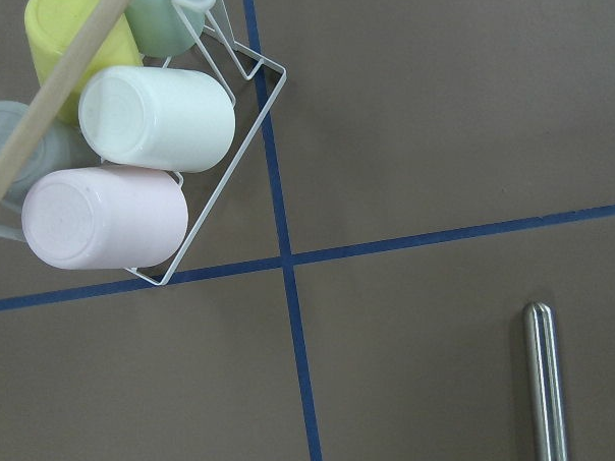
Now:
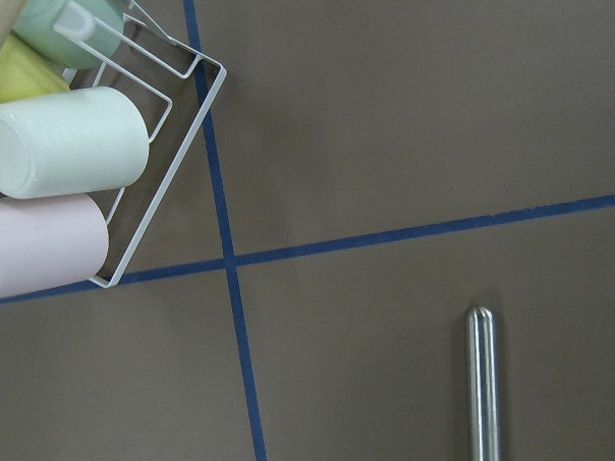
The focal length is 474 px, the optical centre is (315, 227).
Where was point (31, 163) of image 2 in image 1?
[144, 124]
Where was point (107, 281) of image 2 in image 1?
[158, 280]
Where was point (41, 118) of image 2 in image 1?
[155, 82]
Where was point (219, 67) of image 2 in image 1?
[281, 71]
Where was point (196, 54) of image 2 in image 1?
[259, 58]
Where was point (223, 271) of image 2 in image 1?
[280, 270]
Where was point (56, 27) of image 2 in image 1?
out of view
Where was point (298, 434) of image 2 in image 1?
[357, 441]
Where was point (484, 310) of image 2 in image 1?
[542, 306]
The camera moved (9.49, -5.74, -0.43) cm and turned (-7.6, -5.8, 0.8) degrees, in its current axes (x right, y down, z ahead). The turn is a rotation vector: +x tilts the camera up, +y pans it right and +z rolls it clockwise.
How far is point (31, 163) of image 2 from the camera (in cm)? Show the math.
Match in image 1: (144, 124)
Lens distortion: small
Corrected for the turn = (144, 124) rotated by (7.6, 5.8, -0.8) degrees = (189, 62)
Shift in x = 189 - 31 = 158 px
Pixels from centre = 189 - 315 = -126 px
Depth = (focal length · move right - pixels from centre · move ahead) / shift = (474 · 9.49 - (-126) · (-0.43)) / 158 = (4498.26 - 54.18) / 158 = 4444.08 / 158 = 28.1 cm
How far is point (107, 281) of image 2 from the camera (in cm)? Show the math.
Match in image 1: (158, 280)
Lens distortion: small
Corrected for the turn = (158, 280) rotated by (7.6, 5.8, -0.8) degrees = (211, 218)
Shift in x = 211 - 107 = 104 px
Pixels from centre = 211 - 315 = -104 px
Depth = (focal length · move right - pixels from centre · move ahead) / shift = (474 · 9.49 - (-104) · (-0.43)) / 104 = (4498.26 - 44.72) / 104 = 4453.54 / 104 = 42.8 cm
